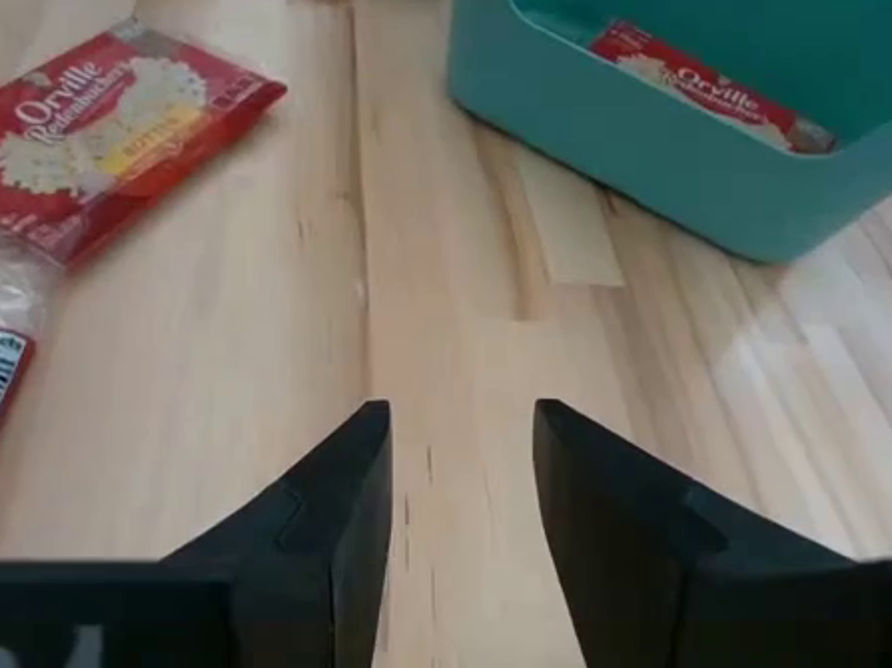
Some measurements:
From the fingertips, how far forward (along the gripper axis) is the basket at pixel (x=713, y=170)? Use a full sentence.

Along where the gripper points, the separation between its tips and the basket at pixel (x=713, y=170) is 23.5 centimetres.

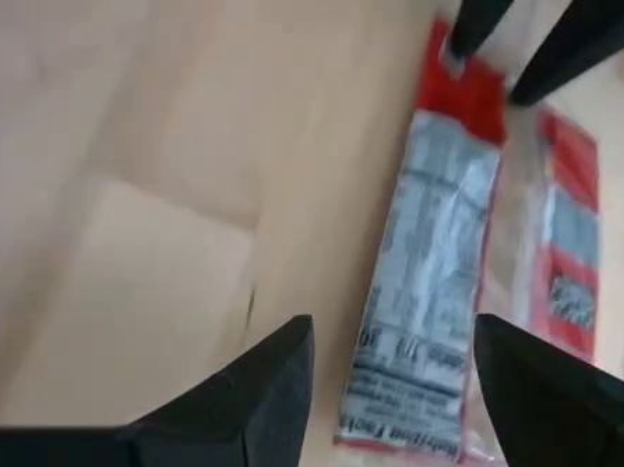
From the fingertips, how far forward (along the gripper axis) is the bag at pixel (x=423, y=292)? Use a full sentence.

Along where the gripper points, the separation between its tips and the bag at pixel (x=423, y=292) is 4.4 centimetres.

